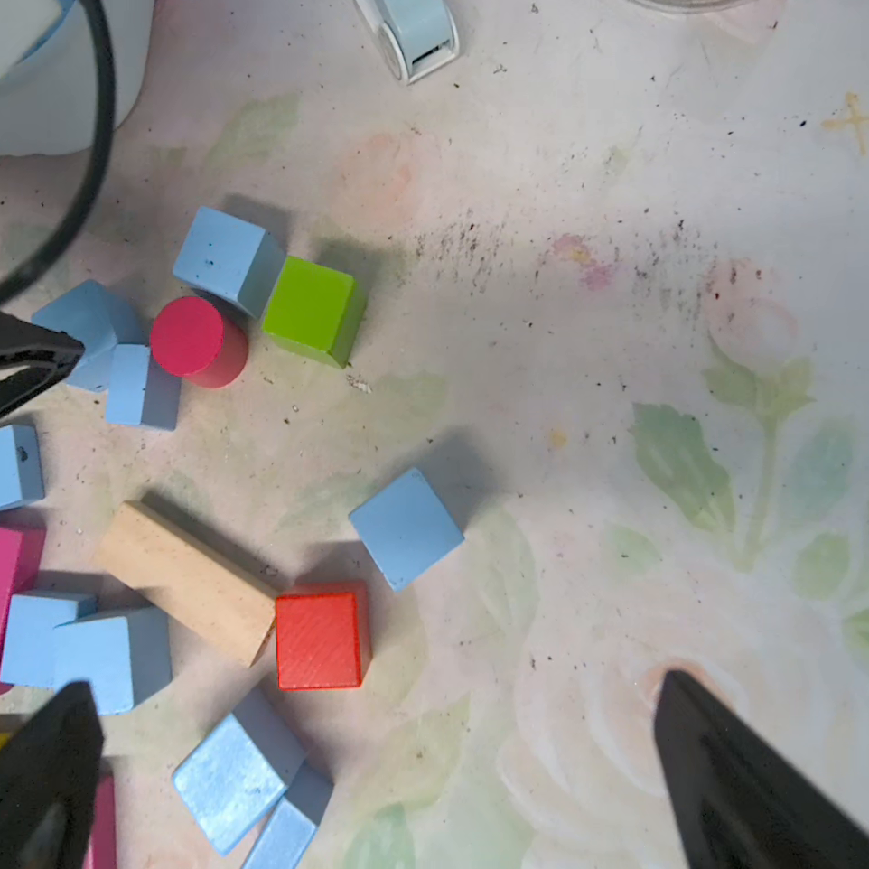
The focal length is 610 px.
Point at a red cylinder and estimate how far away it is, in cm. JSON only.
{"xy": [195, 339], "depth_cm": 23.7}
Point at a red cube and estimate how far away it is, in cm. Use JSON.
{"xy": [322, 613], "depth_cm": 21.3}
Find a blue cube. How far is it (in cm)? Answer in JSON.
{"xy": [406, 527], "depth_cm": 21.5}
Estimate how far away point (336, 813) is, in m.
0.227
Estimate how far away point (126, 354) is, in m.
0.239
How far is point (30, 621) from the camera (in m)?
0.238
